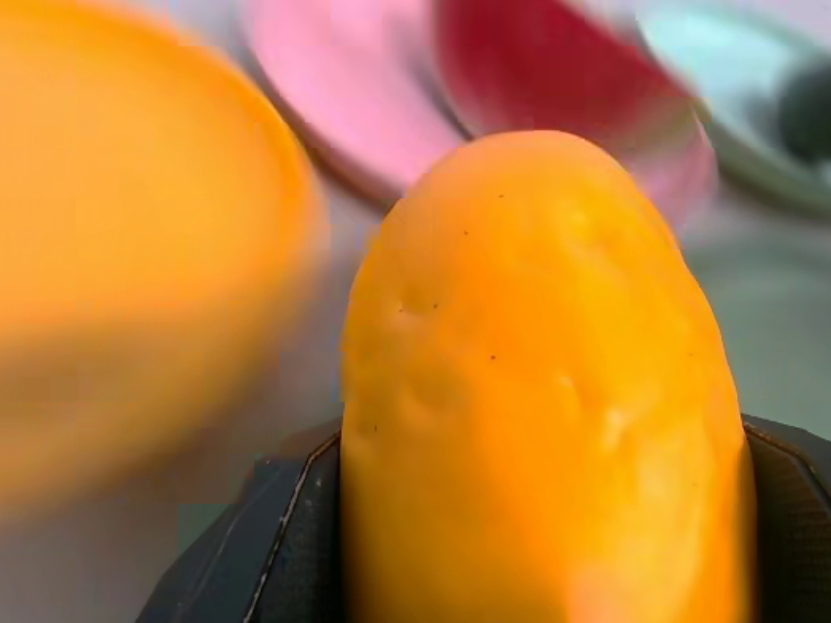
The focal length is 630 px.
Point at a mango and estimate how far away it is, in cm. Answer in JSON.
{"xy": [552, 599], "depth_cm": 6.3}
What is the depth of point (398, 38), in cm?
29.4
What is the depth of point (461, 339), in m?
0.075
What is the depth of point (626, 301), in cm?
7.6
